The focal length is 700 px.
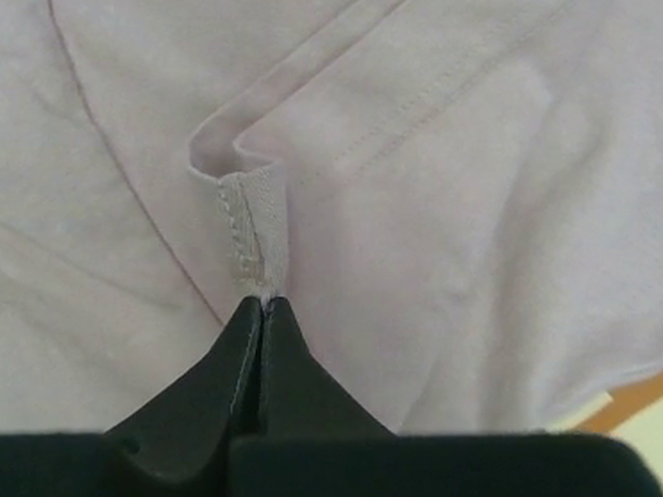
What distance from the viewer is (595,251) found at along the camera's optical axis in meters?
0.182

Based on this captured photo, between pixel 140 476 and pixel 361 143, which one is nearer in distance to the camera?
pixel 140 476

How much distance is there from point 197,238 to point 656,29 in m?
0.125

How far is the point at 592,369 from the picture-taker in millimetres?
187

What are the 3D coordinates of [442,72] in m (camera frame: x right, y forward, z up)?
(0.026, 0.168, 0.042)

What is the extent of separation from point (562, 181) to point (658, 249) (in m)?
0.032

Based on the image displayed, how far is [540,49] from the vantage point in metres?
0.169

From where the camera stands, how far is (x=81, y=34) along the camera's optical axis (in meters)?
0.175

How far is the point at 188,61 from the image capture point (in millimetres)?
175

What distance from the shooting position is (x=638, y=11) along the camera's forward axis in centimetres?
17.0

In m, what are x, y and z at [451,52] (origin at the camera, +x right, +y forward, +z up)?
(0.028, 0.166, 0.046)

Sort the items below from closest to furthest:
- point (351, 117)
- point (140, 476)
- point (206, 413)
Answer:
point (140, 476) → point (206, 413) → point (351, 117)

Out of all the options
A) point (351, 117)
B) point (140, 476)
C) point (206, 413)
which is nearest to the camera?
point (140, 476)

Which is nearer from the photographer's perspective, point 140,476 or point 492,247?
point 140,476

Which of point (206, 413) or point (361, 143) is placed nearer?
point (206, 413)

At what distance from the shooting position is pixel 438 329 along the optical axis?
185mm

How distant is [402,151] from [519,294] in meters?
0.048

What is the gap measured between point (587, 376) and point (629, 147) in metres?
0.060

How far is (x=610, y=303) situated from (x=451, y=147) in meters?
0.059

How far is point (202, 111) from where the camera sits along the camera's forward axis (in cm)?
17.7

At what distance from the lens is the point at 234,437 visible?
80 millimetres

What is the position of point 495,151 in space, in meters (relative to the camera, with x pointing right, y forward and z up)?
(0.040, 0.174, 0.024)

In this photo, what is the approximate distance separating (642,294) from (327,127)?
9.2 centimetres
